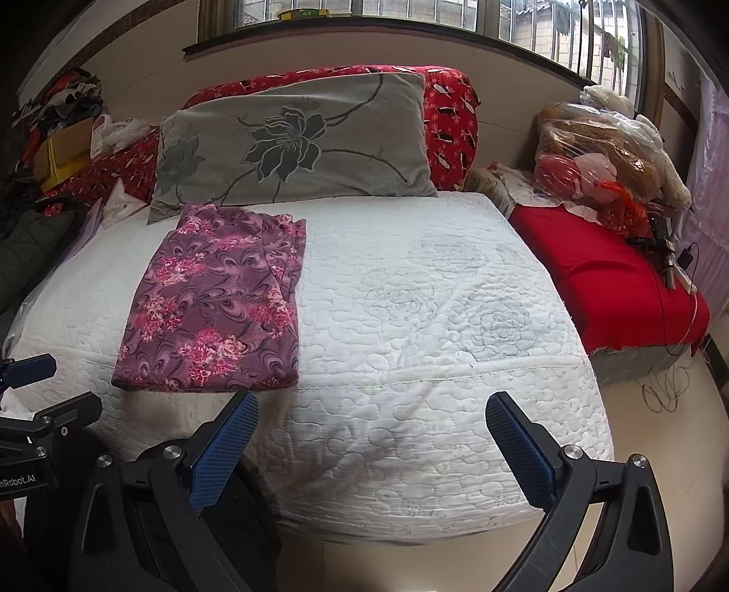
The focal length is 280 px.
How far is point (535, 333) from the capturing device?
0.290 meters

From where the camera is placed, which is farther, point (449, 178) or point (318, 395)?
point (449, 178)

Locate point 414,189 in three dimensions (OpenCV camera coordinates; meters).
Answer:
(0.092, -0.247, 0.527)

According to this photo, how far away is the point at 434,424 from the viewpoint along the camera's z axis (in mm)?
228

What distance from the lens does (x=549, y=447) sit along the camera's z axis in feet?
0.219

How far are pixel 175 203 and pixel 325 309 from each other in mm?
457

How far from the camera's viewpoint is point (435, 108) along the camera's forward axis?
513 mm

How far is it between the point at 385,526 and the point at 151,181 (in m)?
0.926

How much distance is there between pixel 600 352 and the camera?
17.22 inches

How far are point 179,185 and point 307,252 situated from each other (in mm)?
384

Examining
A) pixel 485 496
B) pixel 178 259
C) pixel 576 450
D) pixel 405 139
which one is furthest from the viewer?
pixel 405 139

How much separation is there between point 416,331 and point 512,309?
133 mm

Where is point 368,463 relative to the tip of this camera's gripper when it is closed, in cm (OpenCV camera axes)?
(-0.2, 9.6, 8.9)

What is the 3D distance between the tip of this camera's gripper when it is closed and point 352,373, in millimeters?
128

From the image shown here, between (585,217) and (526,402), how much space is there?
0.676 m

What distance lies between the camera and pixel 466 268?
0.363 m

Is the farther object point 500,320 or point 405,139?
point 405,139

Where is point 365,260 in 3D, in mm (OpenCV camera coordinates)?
(-6, -67, 368)

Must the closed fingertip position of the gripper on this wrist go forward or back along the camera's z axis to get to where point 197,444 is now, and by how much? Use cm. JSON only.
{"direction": "back", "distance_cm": 6.0}

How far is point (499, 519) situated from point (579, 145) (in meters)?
0.912

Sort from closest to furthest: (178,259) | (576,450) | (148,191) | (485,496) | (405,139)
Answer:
(576,450) < (485,496) < (178,259) < (405,139) < (148,191)

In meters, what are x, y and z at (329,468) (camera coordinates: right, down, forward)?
(-0.036, 0.141, 0.222)

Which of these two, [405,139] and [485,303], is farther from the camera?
[405,139]

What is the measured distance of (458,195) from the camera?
22.03 inches

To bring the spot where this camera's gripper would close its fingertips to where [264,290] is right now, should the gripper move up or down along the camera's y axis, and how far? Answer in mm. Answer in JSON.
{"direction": "up", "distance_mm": 57}

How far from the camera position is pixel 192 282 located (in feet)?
0.851

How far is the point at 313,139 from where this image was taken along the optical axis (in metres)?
0.463
